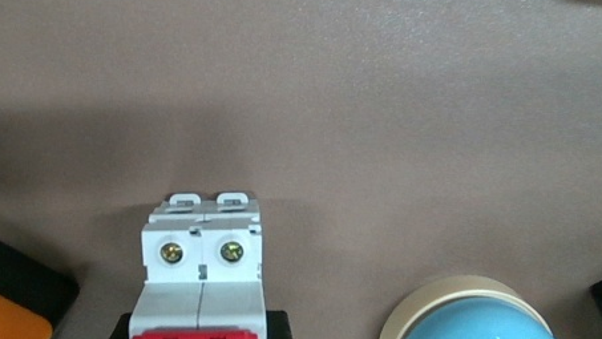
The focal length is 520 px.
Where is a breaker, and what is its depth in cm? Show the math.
Pixel: (197, 330)
Endpoints: (129, 332), (266, 328)
Apparent size = √((266 − 129)² + (332 − 328)²) = 137 px
Physical size ≈ 3.6 cm
Distance = focal length × physical size / apparent size = 520 × 3.6 / 137 = 13.7 cm
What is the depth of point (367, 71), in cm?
18.4
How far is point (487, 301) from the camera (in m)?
0.179
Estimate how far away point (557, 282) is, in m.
0.197
